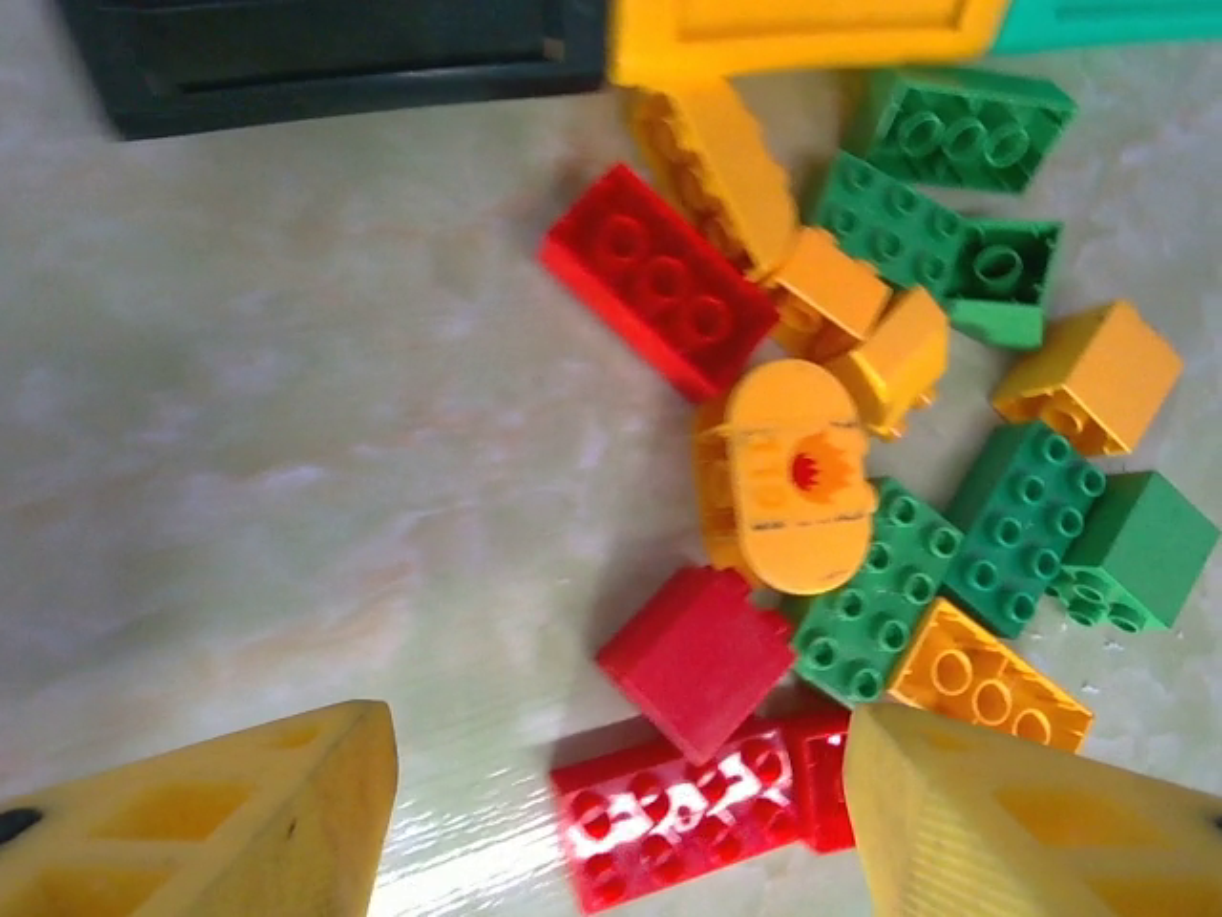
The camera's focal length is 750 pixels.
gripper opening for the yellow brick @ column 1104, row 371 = 4 centimetres
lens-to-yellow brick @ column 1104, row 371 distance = 23 centimetres
